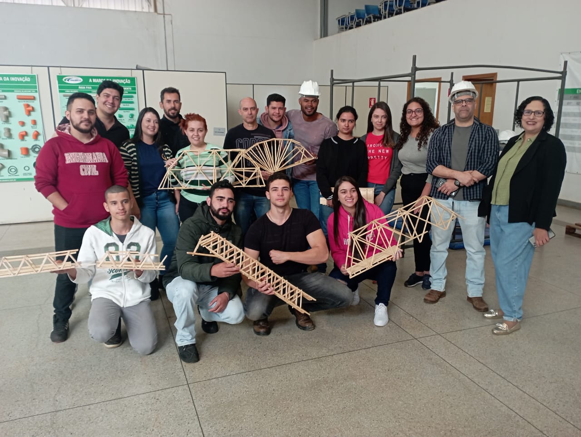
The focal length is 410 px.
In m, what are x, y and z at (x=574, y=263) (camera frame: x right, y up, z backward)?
(3.02, -0.48, -4.41)

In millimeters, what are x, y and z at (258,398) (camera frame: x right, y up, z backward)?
(-176, -976, -2252)

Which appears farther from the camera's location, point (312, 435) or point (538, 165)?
point (538, 165)

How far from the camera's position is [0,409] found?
216 cm

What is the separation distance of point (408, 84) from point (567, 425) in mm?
8927

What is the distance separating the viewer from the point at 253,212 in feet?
12.4

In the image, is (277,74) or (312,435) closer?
(312,435)

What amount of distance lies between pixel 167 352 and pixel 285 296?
858 millimetres

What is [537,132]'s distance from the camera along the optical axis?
8.91ft

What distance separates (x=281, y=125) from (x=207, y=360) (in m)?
2.16

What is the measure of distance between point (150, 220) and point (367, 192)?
1.83 m

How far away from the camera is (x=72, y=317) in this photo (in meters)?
3.23

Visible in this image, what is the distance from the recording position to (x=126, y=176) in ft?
9.78

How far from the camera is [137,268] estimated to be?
233 centimetres

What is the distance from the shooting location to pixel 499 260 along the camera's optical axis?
292 centimetres

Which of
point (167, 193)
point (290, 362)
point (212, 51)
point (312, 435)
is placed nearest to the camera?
point (312, 435)

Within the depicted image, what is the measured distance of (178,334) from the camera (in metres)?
2.65

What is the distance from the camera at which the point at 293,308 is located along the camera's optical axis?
3154 millimetres

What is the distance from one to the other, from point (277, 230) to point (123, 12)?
968 centimetres

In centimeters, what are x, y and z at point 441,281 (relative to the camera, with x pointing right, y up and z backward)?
(127, -53, -350)

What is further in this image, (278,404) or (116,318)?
(116,318)

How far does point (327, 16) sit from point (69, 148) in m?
11.1

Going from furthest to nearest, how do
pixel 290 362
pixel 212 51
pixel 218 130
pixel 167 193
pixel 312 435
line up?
pixel 212 51 > pixel 218 130 > pixel 167 193 > pixel 290 362 > pixel 312 435
